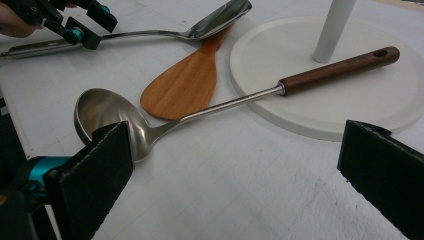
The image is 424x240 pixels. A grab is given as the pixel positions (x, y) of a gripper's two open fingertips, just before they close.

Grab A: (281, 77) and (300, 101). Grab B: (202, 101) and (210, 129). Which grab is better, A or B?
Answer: A

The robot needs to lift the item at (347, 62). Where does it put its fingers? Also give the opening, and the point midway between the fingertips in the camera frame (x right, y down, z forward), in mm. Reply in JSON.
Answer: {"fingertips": [[290, 68], [319, 104]], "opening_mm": 56, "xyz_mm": [91, -34, 214]}

